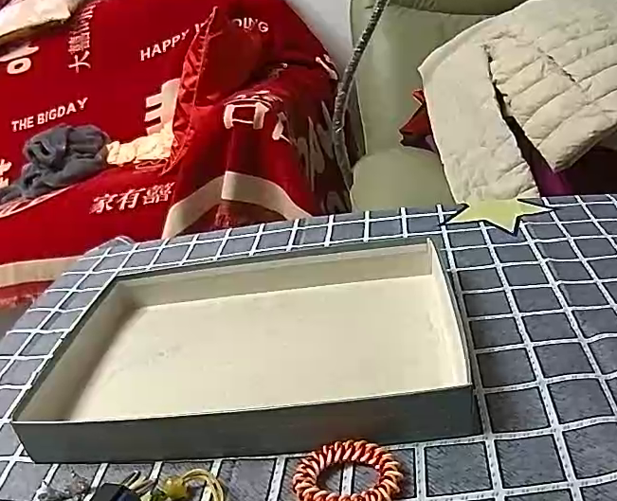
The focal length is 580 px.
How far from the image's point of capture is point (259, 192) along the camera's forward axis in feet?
3.767

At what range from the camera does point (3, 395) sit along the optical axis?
17.16 inches

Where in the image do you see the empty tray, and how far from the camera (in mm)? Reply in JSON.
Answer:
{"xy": [253, 417], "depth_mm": 312}

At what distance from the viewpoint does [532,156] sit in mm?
797

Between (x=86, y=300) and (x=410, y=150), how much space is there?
2.232 ft

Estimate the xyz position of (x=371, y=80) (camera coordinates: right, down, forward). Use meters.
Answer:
(0.144, -0.420, 1.386)

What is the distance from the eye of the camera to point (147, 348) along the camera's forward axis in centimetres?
45.5

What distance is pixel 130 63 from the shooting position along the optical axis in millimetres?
1737

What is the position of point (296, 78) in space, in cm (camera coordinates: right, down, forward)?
(-4.1, -46.0, 151.4)

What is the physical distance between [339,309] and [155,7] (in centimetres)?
159.0

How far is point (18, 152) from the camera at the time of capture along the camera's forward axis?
1.773 meters

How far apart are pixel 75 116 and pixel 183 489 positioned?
171.5 cm

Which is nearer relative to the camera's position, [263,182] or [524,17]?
[524,17]

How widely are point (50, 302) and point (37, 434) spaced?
0.899 feet

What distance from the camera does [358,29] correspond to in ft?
4.570

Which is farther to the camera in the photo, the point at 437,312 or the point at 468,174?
the point at 468,174

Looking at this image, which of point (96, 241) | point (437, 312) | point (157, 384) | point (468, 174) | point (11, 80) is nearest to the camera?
point (157, 384)

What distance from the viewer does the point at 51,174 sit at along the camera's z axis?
1.483m
